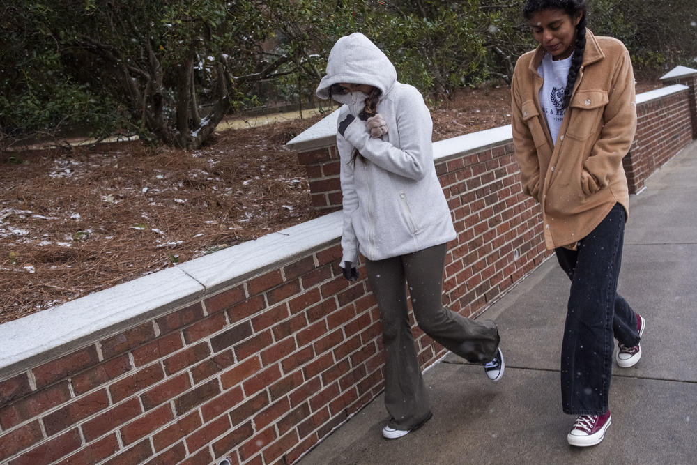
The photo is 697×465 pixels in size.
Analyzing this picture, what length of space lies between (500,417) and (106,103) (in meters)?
4.26

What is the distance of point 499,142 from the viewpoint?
545 centimetres

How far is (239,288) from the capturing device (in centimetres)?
302

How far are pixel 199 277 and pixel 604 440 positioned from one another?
2.01 m

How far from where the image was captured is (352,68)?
9.71 ft

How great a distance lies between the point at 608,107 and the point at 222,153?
14.4 feet

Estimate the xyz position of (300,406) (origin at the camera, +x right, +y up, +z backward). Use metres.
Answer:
(-0.25, -0.91, -3.33)

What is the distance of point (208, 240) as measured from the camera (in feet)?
13.0

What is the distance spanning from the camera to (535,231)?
5930 mm

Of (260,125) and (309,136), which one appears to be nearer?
(309,136)

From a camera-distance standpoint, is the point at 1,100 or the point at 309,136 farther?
the point at 1,100

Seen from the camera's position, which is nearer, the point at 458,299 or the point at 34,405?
the point at 34,405

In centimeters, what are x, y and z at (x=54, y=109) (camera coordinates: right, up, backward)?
(-240, 101, -520)

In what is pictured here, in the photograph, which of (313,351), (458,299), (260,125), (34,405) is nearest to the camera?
(34,405)

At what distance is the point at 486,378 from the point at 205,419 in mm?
1757

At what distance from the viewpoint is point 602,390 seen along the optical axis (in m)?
2.88

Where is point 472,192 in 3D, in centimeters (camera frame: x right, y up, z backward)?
(96, 31, -493)

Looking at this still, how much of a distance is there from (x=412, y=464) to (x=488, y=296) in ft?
7.35

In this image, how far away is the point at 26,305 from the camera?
3.00 metres

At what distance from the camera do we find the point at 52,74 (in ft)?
18.5

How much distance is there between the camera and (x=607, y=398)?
9.48 ft

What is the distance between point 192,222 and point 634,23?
43.9ft

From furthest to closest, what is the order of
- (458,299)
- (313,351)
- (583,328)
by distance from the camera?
1. (458,299)
2. (313,351)
3. (583,328)
